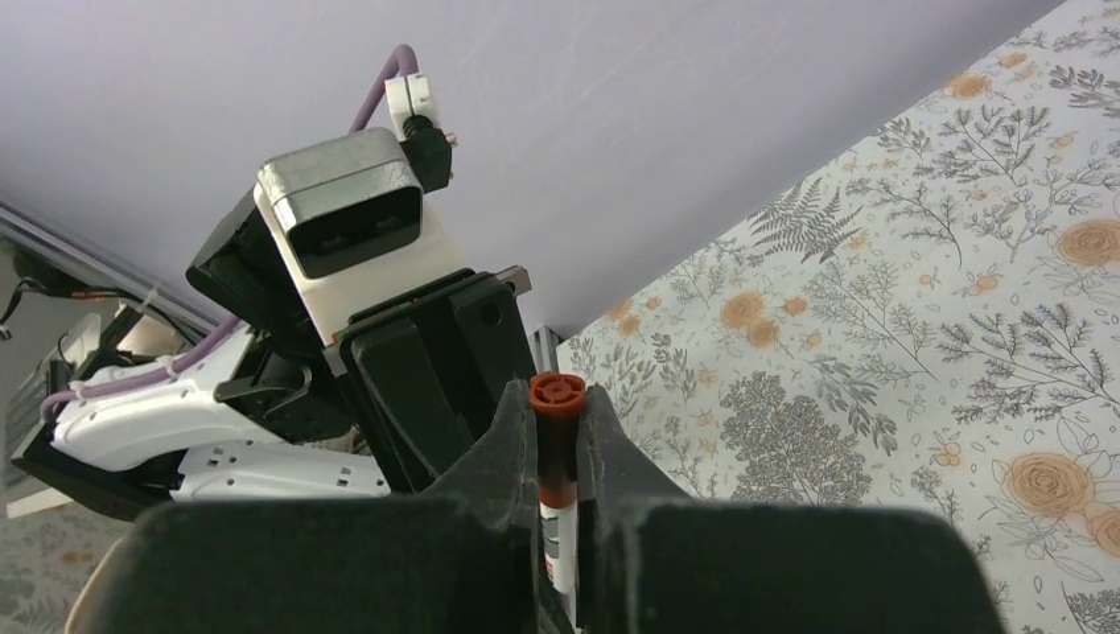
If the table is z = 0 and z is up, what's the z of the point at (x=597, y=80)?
Measured up from the table, the point at (x=597, y=80) is at 211 mm.
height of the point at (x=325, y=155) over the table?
Measured up from the table, the point at (x=325, y=155) is at 399 mm.
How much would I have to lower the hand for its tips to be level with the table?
The fingertips are 329 mm off the table.
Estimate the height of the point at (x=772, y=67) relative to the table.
The point at (x=772, y=67) is 104 mm above the table.
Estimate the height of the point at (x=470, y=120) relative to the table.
Relative to the table, the height of the point at (x=470, y=120) is 266 mm.
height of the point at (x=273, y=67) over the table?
Measured up from the table, the point at (x=273, y=67) is at 423 mm.
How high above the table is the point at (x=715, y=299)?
Measured up from the table, the point at (x=715, y=299) is at 0 mm.
